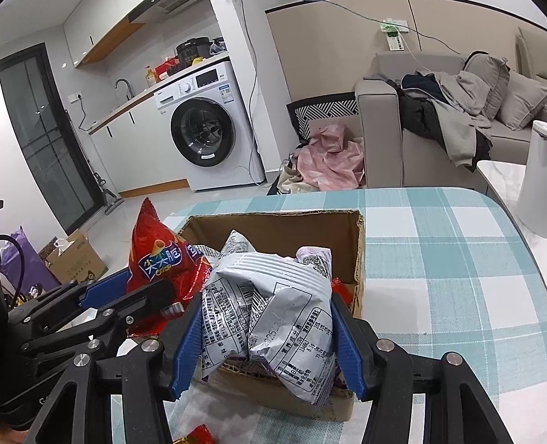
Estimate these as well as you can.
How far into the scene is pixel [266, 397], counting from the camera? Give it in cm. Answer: 14.6 centimeters
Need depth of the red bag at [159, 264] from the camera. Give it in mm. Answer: 144 millimeters
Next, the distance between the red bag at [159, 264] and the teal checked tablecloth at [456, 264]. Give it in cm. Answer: 32.5 centimeters
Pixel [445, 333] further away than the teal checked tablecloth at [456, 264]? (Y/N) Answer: N
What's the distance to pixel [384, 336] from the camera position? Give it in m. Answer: 0.212 meters
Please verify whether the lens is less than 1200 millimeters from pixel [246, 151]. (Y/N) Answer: N
